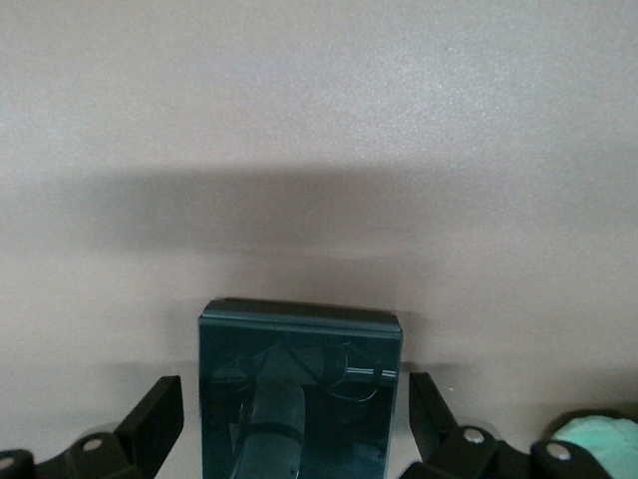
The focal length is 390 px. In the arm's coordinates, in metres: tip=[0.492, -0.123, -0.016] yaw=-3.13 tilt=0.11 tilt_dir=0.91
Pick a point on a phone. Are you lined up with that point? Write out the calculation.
Phone: at (300, 400)
Going straight down, the gripper lands at: (296, 381)
Offset right in the image ≈ 0.005 m
Offset up in the image ≈ 0.008 m (measured in the arm's xy plane; from this camera angle, the point appears below the landing spot)
Image right, in the arm's axes = (cos(yaw), sin(yaw)) = (cos(-3.13), sin(-3.13)) = (-1.000, -0.012)
Image up, in the arm's axes = (-sin(yaw), cos(yaw)) = (0.012, -1.000)
Move = offset right × image right + offset up × image up = 0.005 × (-1.000, -0.012) + 0.008 × (0.012, -1.000) = (-0.005, -0.008) m
New position = tip + move = (0.492, -0.123) + (-0.005, -0.008) = (0.487, -0.131) m
Distance to move = √((-0.005)² + (-0.008)²) = 0.009 m
Lined up (within 0.02 m)? 0.009 < 0.02, so yes
